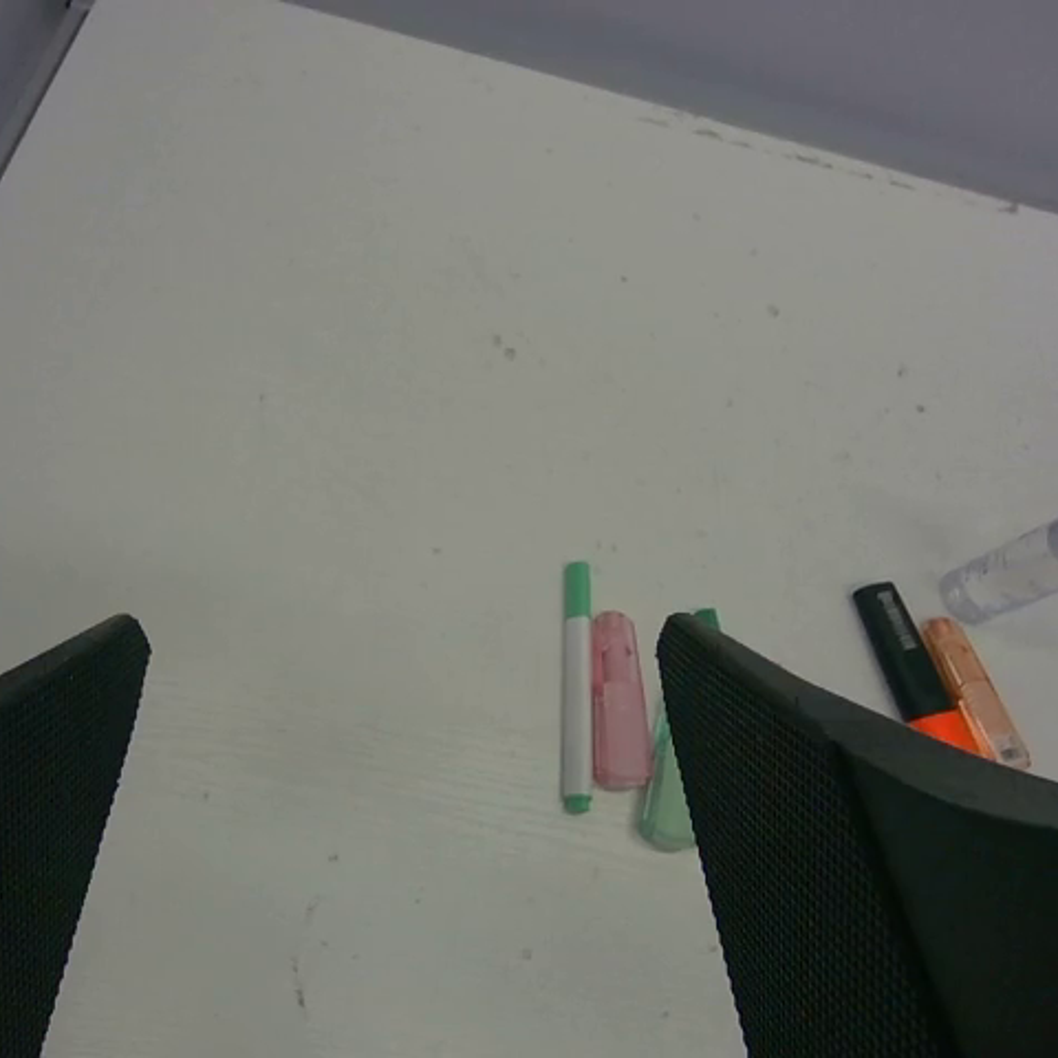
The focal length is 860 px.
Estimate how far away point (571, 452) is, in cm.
47.5
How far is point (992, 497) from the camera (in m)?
0.51
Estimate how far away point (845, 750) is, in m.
0.09
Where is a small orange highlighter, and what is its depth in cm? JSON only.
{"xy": [962, 671], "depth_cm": 44.6}
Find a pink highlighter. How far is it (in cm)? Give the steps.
Location: (618, 693)
Endpoints: (622, 616), (622, 787)
Size in the image = 787 − 616 = 171 px
Actual size ≈ 8.4 cm
Distance = focal length × actual size / size in the image = 860 × 8.4 / 171 = 42.2 cm
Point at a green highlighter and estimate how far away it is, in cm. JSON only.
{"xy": [668, 827], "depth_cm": 38.9}
